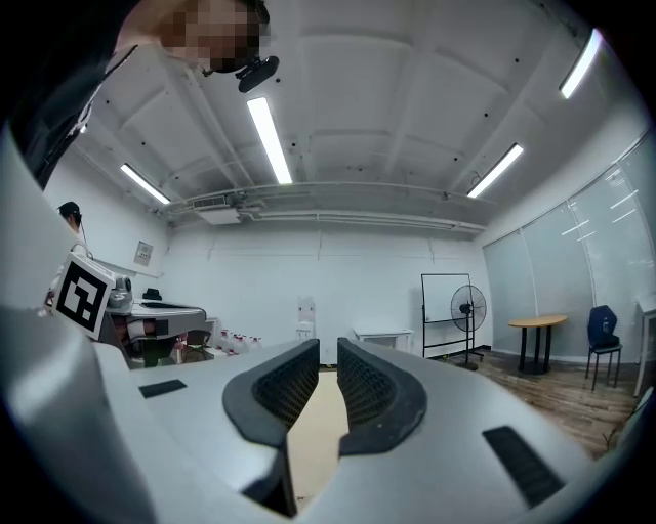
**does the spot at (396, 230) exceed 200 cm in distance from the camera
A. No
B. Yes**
B.

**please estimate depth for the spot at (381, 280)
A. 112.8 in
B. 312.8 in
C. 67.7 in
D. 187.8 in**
A.

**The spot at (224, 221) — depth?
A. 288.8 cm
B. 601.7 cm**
A.

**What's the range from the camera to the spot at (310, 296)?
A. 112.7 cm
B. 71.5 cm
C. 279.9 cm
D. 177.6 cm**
C.

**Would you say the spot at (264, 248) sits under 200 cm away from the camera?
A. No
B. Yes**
A.

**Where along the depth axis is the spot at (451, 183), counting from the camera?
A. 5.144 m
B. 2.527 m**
B.

